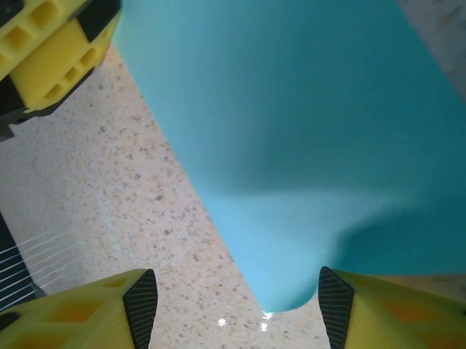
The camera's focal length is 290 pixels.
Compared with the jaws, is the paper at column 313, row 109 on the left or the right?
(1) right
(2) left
1
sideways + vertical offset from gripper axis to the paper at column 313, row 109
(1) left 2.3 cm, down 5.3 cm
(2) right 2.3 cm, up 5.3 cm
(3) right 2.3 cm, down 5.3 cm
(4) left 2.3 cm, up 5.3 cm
2
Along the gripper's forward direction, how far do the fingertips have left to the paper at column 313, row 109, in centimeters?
1.8 cm
